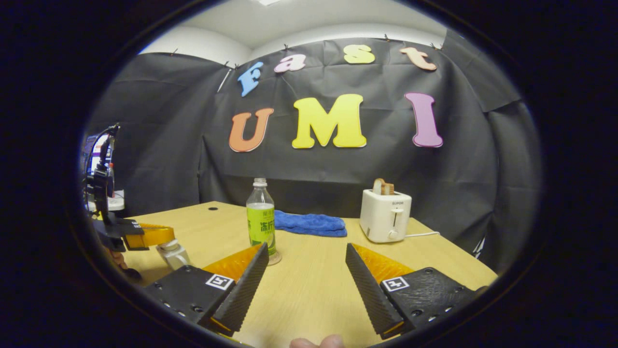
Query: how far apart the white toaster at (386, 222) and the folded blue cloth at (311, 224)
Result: Roughly 26.3 centimetres
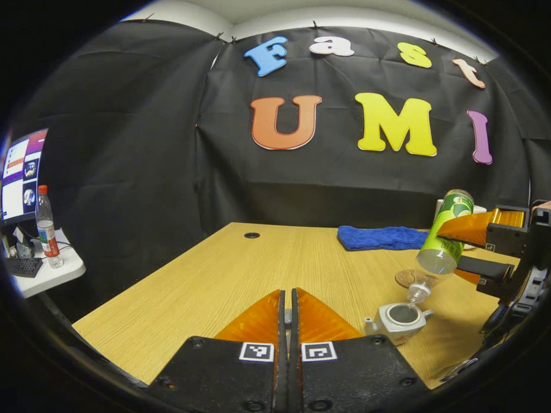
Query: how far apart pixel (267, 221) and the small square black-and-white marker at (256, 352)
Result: Roughly 77.6 centimetres
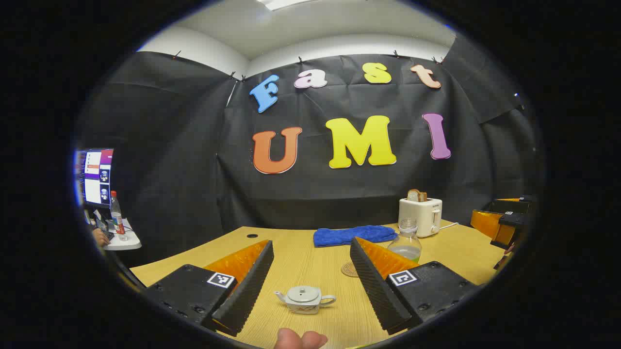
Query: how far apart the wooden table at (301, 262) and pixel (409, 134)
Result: Roughly 81.6 centimetres
